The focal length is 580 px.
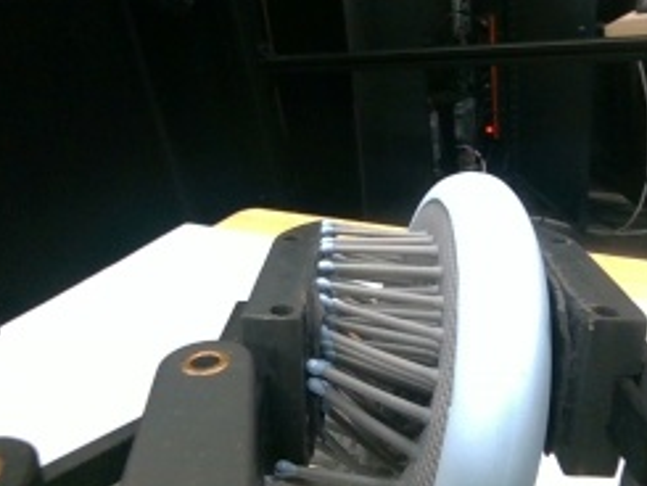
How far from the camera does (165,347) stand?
0.488 meters

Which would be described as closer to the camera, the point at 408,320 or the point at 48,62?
the point at 408,320

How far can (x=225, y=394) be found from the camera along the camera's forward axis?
0.067 meters

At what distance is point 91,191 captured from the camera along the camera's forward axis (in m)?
1.375

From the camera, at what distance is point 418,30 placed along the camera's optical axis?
5.271 feet

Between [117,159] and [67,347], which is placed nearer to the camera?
[67,347]

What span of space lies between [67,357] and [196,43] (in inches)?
47.55

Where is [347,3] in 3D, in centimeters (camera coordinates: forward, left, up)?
(143.1, -6.2, 59.1)

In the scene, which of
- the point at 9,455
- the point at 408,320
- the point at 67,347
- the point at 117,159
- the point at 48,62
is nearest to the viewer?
the point at 9,455

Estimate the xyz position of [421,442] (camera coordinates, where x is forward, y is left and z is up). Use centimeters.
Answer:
(8.0, -1.4, -2.8)

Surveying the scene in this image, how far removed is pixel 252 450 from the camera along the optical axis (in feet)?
0.193

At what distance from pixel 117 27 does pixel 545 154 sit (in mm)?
1264

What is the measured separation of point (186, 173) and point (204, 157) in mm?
72

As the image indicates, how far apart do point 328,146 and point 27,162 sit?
72.9 centimetres

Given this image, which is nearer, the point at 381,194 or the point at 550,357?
the point at 550,357

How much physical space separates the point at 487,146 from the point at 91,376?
1.824 m

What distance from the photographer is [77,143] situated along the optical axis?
4.380 feet

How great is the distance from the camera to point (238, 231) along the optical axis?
0.711 metres

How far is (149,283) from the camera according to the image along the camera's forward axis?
1.983 feet

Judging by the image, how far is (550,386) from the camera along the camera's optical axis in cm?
8.2

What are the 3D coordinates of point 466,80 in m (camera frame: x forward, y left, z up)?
(2.037, -0.515, 0.584)

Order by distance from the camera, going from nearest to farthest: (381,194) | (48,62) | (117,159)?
1. (48,62)
2. (117,159)
3. (381,194)

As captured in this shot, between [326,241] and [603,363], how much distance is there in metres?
0.057
